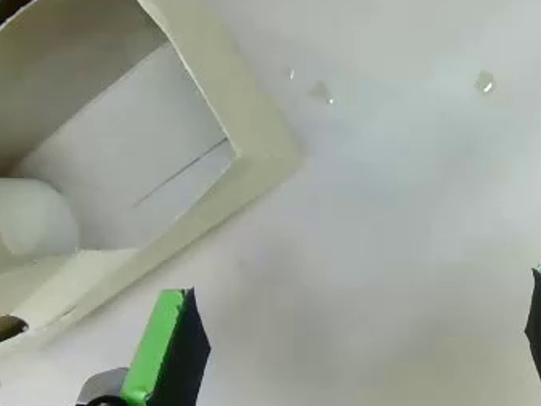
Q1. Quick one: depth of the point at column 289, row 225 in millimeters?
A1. 250

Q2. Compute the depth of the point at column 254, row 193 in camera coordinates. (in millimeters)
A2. 240

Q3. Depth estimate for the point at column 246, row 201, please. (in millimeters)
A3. 249

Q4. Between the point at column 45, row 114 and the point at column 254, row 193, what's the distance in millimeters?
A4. 107

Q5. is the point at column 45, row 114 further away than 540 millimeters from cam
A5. Nope

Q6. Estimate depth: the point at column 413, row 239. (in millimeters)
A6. 235

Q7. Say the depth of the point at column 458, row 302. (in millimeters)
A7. 230

